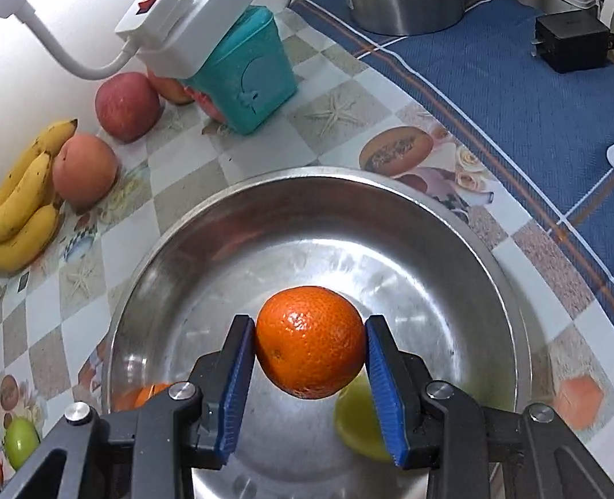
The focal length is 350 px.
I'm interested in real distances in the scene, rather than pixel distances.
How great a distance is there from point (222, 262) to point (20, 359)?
266mm

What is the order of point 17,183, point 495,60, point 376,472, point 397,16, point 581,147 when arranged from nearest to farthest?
point 376,472 < point 581,147 < point 495,60 < point 397,16 < point 17,183

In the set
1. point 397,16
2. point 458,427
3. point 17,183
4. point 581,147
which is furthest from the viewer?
point 17,183

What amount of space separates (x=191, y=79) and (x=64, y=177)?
0.165m

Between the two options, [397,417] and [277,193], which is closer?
[397,417]

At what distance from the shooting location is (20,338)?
27.1 cm

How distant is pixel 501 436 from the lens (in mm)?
63

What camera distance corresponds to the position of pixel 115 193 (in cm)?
30.6

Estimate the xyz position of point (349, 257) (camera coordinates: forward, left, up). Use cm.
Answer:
(20.4, -2.5, -0.5)

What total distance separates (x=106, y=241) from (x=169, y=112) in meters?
0.158

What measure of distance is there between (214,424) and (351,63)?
0.300 metres

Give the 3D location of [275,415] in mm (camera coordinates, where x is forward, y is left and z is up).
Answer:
(179, 17, -92)

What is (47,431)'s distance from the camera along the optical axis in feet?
0.717

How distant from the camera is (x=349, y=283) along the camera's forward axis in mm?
198

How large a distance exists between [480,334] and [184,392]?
0.134 metres

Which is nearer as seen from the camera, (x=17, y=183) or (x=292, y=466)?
(x=292, y=466)

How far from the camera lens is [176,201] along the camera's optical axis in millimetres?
270

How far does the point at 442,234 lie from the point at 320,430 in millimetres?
119

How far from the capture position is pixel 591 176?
172mm

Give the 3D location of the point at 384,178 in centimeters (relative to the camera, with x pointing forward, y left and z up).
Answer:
(18.2, -4.2, 3.7)

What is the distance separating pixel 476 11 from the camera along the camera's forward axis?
0.271 metres

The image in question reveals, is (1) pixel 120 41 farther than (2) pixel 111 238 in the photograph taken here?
Yes

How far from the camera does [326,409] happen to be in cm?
17.3
